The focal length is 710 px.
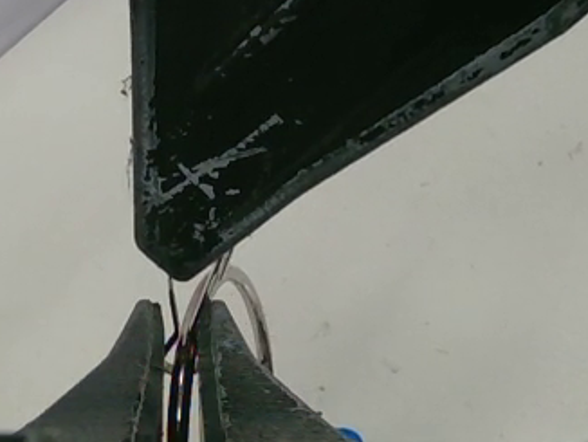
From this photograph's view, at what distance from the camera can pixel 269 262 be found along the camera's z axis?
48.3 cm

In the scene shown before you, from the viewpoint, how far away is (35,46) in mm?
698

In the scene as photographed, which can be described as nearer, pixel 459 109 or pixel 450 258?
pixel 450 258

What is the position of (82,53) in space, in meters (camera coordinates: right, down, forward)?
(-0.208, -0.165, 0.676)

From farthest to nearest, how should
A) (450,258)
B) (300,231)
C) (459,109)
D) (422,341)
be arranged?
(459,109)
(300,231)
(450,258)
(422,341)

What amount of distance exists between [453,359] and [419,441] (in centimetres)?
5.3

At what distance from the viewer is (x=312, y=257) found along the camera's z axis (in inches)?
18.91

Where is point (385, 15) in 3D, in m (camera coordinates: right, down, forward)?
(0.013, -0.029, 0.103)

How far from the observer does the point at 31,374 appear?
1.502 ft

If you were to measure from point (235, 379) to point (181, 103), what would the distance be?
4.3 centimetres

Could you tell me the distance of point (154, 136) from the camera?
0.112m

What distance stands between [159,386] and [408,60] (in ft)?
0.193

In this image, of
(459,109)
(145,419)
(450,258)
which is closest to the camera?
(145,419)

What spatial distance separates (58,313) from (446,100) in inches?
17.02

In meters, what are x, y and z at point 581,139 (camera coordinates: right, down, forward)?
(0.190, -0.054, 0.505)

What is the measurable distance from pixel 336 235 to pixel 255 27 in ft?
1.272

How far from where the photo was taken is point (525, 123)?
522 millimetres

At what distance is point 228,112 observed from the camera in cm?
11.0

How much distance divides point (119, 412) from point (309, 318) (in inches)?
14.59

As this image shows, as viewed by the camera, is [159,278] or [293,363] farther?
[159,278]

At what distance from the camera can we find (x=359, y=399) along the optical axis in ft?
1.357

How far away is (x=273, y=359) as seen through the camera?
17.19 inches

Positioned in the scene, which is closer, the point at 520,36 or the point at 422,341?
the point at 520,36
